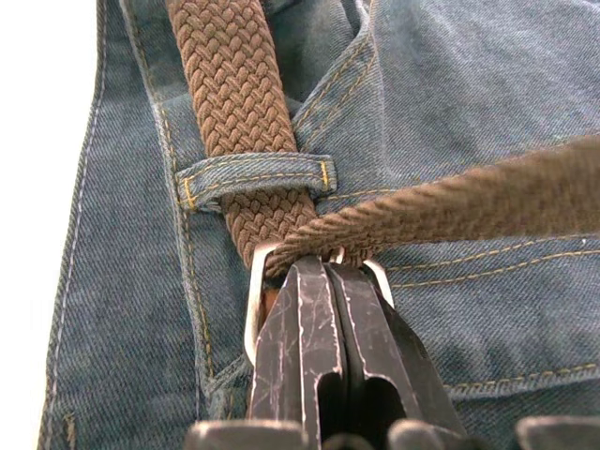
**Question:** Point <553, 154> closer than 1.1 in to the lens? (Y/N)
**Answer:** N.

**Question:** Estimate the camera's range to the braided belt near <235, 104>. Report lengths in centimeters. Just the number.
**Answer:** 11.5

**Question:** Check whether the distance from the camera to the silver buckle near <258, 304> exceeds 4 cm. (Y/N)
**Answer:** Y.

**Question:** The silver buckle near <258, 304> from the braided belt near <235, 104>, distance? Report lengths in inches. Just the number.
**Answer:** 2.5

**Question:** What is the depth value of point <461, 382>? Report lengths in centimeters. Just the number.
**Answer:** 9.6

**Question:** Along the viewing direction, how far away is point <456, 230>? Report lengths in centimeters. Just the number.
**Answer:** 6.9

